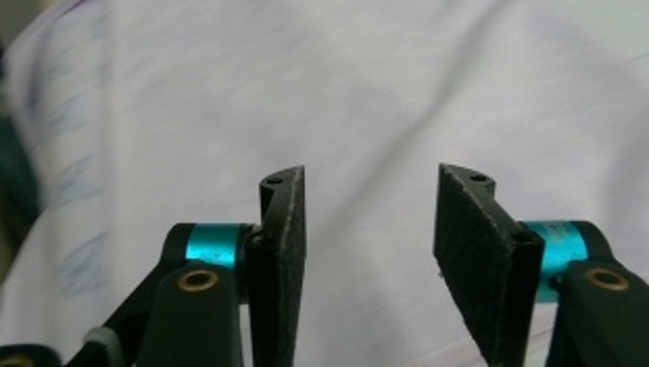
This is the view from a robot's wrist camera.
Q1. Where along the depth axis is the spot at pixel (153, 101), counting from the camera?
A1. I'd estimate 25.4 centimetres.

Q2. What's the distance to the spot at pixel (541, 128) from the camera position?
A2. 22.2 centimetres, roughly.

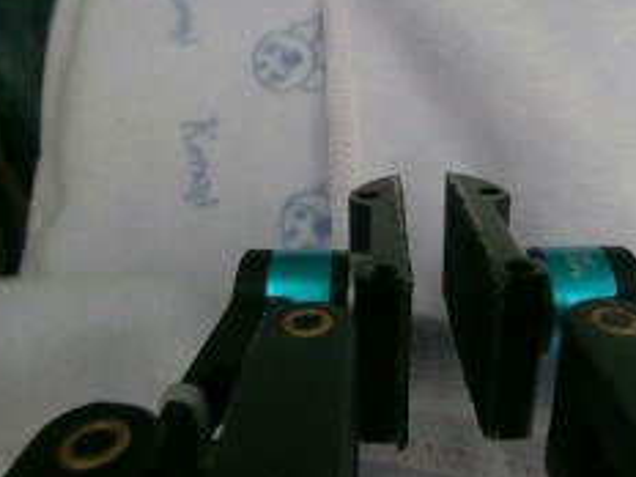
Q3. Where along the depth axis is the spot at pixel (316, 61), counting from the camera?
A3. I'd estimate 15.9 centimetres.

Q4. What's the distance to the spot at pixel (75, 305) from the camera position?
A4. 12.1 centimetres, roughly.

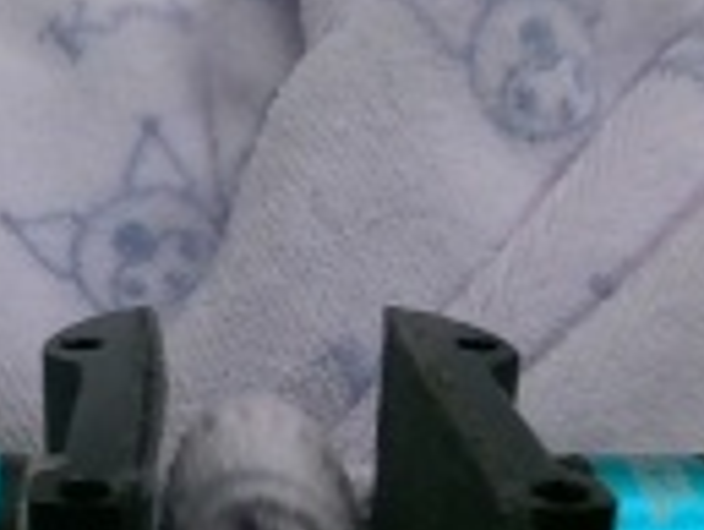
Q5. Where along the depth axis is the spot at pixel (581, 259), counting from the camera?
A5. I'd estimate 14.1 centimetres.

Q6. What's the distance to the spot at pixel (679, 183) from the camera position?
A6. 14.9 centimetres, roughly.

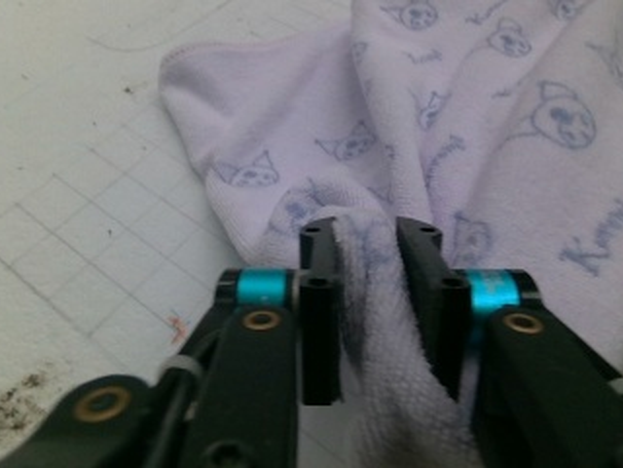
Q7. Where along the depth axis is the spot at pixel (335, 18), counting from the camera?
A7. I'd estimate 27.3 centimetres.

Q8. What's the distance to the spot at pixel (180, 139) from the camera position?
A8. 20.7 centimetres, roughly.

